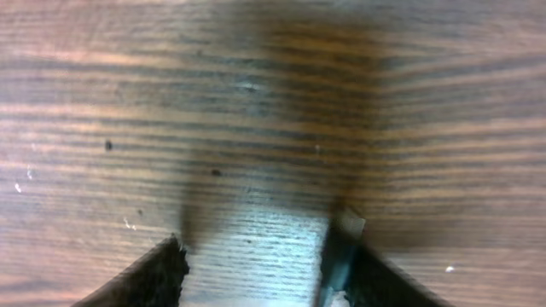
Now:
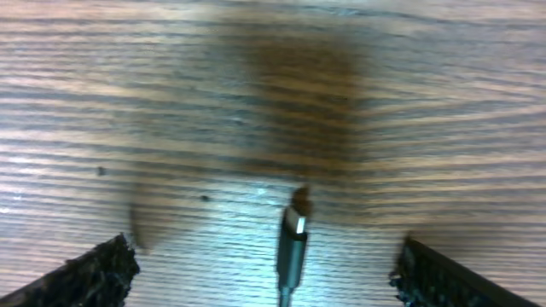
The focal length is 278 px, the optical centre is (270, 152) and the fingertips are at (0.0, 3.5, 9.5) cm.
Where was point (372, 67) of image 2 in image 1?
[396, 20]
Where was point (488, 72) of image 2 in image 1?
[534, 18]
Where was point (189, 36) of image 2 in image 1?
out of view
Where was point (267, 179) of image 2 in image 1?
[280, 151]
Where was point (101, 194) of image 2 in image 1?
[110, 170]
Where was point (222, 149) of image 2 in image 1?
[233, 119]
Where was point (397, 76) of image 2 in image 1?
[424, 29]
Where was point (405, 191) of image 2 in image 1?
[433, 161]
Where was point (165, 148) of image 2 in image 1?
[173, 120]
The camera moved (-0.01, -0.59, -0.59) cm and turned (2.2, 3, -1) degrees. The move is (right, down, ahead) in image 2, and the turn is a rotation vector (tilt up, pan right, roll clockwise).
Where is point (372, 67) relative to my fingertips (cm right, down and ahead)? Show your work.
In image 1: (396, 20)
Lens distortion: small
With the camera's turn undone = (396, 20) rotated by (-2.2, -3, 1) degrees = (379, 38)
Disparity in y = 38 - 67 = -29 px
Pixels from centre = 38 - 152 = -114 px
Depth = (focal length * move down - pixels from centre * move ahead) / disparity = (278 * (-0.59) - (-114) * (-0.59)) / (-29) = (-164.02 - 67.26) / (-29) = -231.28 / (-29) = 8.0 cm
Right of the camera = (x - centre x) * depth / focal length = (372 - 270) * 8.0 / 278 = 2.9 cm
Down from the camera = (y - centre y) * depth / focal length = (67 - 152) * 8.0 / 278 = -2.4 cm
Offset = (right, down, depth) - fingertips = (2.9, -2.4, 8.0) - (0.0, 3.5, 9.5) = (2.9, -5.9, -1.5) cm
If I closed now, would that point be between the fingertips? no
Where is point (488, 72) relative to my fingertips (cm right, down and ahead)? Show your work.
In image 1: (534, 18)
Lens distortion: small
With the camera's turn undone = (534, 18) rotated by (-2.2, -3, 1) degrees = (506, 41)
Disparity in y = 41 - 72 = -31 px
Pixels from centre = 41 - 152 = -111 px
Depth = (focal length * move down - pixels from centre * move ahead) / disparity = (278 * (-0.59) - (-111) * (-0.59)) / (-31) = (-164.02 - 65.49) / (-31) = -229.51 / (-31) = 7.4 cm
Right of the camera = (x - centre x) * depth / focal length = (488 - 270) * 7.4 / 278 = 5.8 cm
Down from the camera = (y - centre y) * depth / focal length = (72 - 152) * 7.4 / 278 = -2.1 cm
Offset = (right, down, depth) - fingertips = (5.8, -2.1, 7.4) - (0.0, 3.5, 9.5) = (5.8, -5.6, -2.1) cm
If I closed now, would that point be between the fingertips? no
